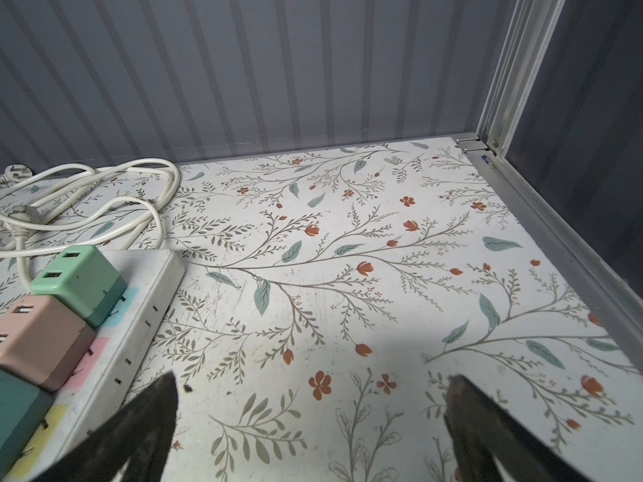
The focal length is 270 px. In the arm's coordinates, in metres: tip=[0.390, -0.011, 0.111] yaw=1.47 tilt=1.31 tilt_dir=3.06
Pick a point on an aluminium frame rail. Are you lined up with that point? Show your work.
Aluminium frame rail: pixel (568, 250)
Where the gripper would land if it went straight down: (324, 460)
Error right in the picture ≈ 0.243 m
Error up in the picture ≈ 0.146 m
Picture right, in the arm's axes = (cos(yaw), sin(yaw)) = (cos(1.47), sin(1.47)) = (0.101, 0.995)
Picture up, in the arm's axes = (-sin(yaw), cos(yaw)) = (-0.995, 0.101)
Move = error right × picture right + error up × picture up = 0.243 × (0.101, 0.995) + 0.146 × (-0.995, 0.101) = (-0.121, 0.257) m
Goal = tip + move = (0.390, -0.011) + (-0.121, 0.257) = (0.269, 0.246) m
Length of the move = √((-0.121)² + 0.257²) = 0.284 m
Lined up (within 0.02 m)? 0.284 ≥ 0.02, so no
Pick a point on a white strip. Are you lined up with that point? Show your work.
White strip: pixel (128, 317)
Where the gripper would land if it went straight down: (324, 460)
Error right in the picture ≈ -0.146 m
Error up in the picture ≈ 0.081 m
Picture right, in the arm's axes = (cos(yaw), sin(yaw)) = (cos(1.47), sin(1.47)) = (0.101, 0.995)
Picture up, in the arm's axes = (-sin(yaw), cos(yaw)) = (-0.995, 0.101)
Move = error right × picture right + error up × picture up = -0.146 × (0.101, 0.995) + 0.081 × (-0.995, 0.101) = (-0.095, -0.137) m
Goal = tip + move = (0.390, -0.011) + (-0.095, -0.137) = (0.295, -0.148) m
Length of the move = √((-0.095)² + (-0.137)²) = 0.167 m
Lined up (within 0.02 m)? 0.167 ≥ 0.02, so no
